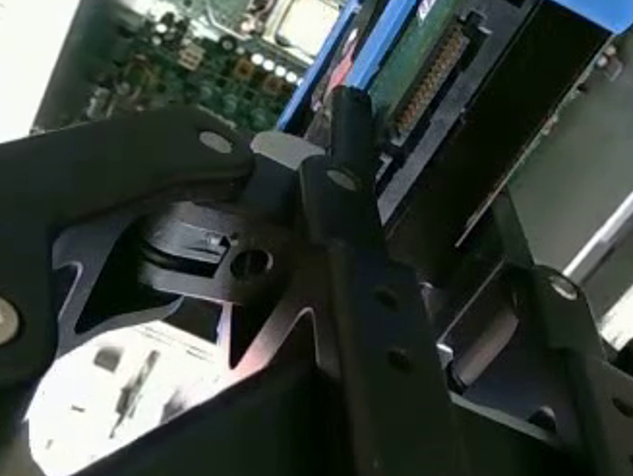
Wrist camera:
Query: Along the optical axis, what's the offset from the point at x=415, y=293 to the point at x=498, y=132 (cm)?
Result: 3.2 cm
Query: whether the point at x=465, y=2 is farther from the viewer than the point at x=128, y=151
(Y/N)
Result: Y
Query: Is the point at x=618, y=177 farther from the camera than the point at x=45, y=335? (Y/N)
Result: Y
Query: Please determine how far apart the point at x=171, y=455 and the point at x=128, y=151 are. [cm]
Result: 4.5 cm
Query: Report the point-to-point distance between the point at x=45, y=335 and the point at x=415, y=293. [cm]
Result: 4.4 cm
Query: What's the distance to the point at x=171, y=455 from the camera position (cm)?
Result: 7.0 cm
